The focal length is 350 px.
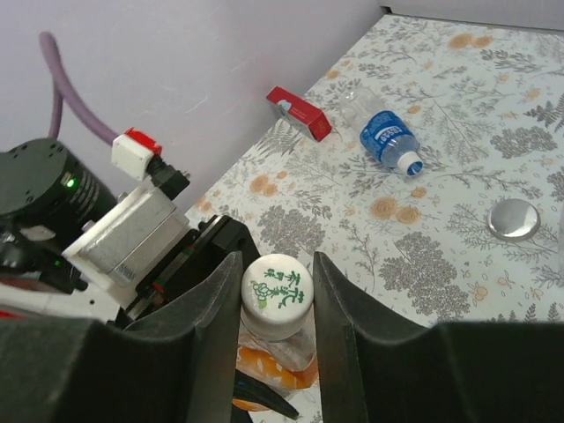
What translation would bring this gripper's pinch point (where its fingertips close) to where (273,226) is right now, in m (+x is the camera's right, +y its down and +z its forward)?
(-0.014, 0.002, 0.474)

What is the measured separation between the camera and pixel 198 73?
0.694 metres

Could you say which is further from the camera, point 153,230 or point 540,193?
point 540,193

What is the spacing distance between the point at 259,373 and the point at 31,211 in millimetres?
152

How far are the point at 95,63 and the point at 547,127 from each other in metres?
0.707

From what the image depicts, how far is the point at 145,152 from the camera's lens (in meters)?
0.164

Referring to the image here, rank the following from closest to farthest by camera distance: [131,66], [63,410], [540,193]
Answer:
1. [63,410]
2. [540,193]
3. [131,66]

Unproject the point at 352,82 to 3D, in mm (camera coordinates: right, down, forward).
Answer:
(147, -276, 716)

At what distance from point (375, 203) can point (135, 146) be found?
0.426 metres

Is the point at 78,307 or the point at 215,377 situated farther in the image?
the point at 78,307

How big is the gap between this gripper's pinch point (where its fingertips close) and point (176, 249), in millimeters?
82

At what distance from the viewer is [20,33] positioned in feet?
1.751

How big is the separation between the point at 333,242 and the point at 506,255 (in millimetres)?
228

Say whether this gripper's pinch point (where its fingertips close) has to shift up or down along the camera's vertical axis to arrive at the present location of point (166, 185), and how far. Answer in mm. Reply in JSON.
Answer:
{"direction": "up", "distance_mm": 33}

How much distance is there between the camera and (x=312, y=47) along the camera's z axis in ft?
2.579

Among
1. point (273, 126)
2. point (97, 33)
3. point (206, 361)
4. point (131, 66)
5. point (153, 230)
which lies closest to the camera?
point (206, 361)

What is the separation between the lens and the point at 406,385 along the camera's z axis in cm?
4.9

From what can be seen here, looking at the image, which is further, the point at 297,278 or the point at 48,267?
the point at 48,267

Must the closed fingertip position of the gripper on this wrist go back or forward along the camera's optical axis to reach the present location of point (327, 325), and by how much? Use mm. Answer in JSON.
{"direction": "back", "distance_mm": 45}

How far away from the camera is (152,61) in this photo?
64.2 cm

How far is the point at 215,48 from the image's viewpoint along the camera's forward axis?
685 mm

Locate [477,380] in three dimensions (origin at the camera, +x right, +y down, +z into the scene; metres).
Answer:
(0.018, 0.016, 0.032)

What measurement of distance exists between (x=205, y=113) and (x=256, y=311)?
0.686 metres

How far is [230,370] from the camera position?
0.351ft

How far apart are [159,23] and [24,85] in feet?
0.817

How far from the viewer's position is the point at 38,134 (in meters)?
0.609

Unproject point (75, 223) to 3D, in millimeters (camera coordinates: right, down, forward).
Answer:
(-126, 5, 208)
